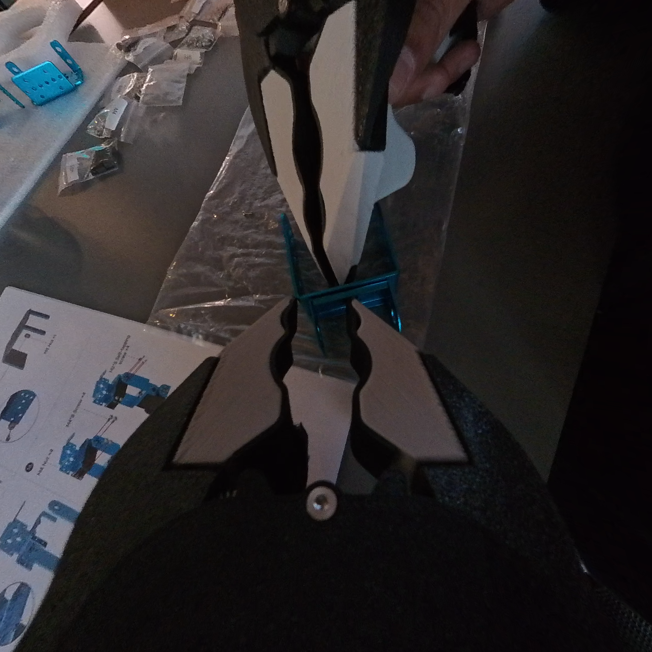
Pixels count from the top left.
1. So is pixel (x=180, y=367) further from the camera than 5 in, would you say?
Yes.
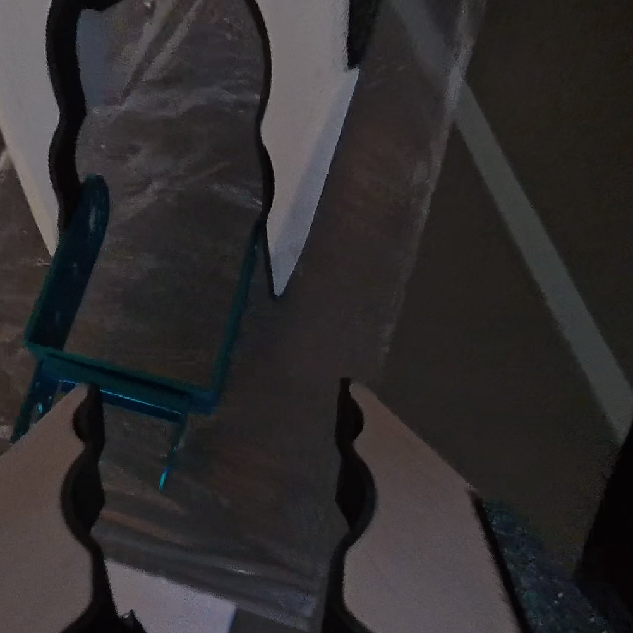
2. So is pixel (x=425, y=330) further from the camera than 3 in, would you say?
Yes.
